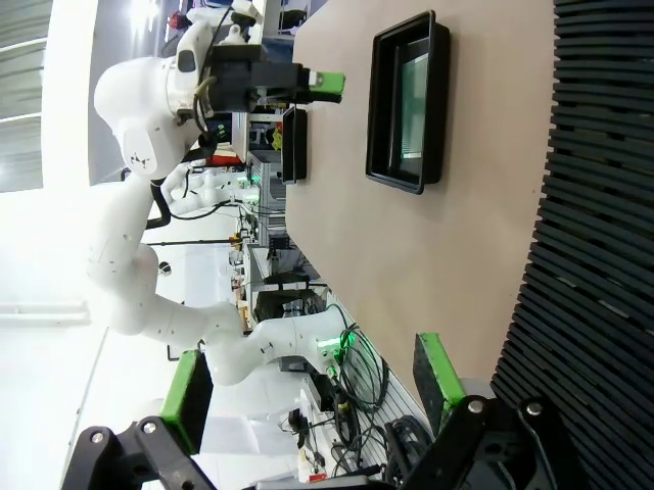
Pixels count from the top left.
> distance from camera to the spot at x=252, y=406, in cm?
329.4cm
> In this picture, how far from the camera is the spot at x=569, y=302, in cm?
20.1cm
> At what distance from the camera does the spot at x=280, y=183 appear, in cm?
262.9cm
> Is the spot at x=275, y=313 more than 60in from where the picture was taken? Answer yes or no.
yes
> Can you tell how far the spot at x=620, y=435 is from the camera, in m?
0.151m
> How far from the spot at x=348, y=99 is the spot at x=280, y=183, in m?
2.093m
